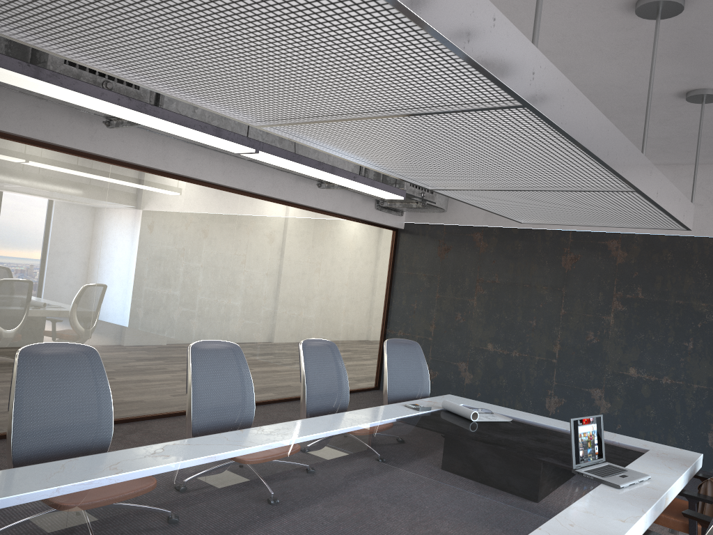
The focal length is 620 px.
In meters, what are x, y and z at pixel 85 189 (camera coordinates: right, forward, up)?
(-2.37, 5.41, 0.69)

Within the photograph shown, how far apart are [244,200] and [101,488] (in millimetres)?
4836

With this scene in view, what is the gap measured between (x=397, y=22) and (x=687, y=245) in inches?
255

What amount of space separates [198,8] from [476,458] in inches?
104

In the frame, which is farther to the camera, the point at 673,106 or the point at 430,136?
the point at 673,106

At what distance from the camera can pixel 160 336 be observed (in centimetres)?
615

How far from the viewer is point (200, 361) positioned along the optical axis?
3534 millimetres

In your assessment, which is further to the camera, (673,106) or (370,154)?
(673,106)

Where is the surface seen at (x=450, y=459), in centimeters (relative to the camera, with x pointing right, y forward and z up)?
(49, 326, -101)

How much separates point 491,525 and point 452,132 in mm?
1612

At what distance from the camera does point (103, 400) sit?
118 inches

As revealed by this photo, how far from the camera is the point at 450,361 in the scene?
8613mm

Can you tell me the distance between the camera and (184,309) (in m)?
6.36

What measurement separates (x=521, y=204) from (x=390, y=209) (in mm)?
4404

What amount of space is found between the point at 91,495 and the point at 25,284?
341 cm

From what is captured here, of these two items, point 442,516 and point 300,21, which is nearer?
point 300,21

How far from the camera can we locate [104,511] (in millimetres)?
2114

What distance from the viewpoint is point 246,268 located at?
22.9 feet

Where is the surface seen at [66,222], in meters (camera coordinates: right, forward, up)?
(-2.49, 5.30, 0.39)

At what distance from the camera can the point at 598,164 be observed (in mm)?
2947

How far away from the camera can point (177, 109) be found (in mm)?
4834

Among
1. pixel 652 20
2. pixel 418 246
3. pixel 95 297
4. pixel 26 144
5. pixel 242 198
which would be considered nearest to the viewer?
pixel 652 20

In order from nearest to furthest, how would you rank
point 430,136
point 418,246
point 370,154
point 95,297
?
point 430,136 → point 370,154 → point 95,297 → point 418,246
